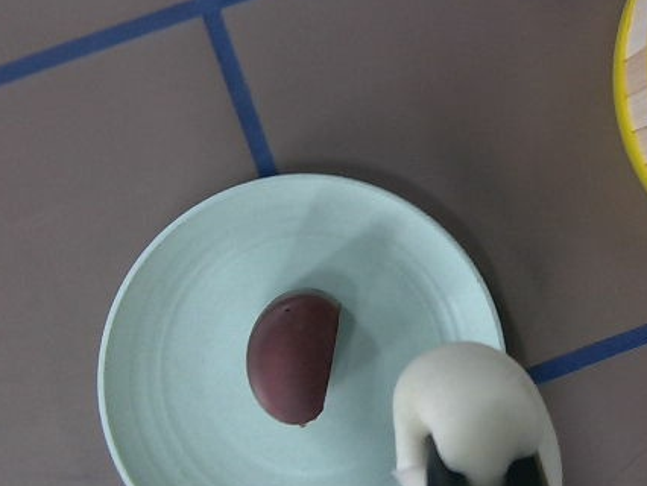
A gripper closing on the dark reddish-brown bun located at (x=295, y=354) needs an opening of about 4.1 cm.
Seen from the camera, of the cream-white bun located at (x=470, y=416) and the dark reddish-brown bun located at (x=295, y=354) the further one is the dark reddish-brown bun.
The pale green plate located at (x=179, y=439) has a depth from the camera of 35.9 cm.
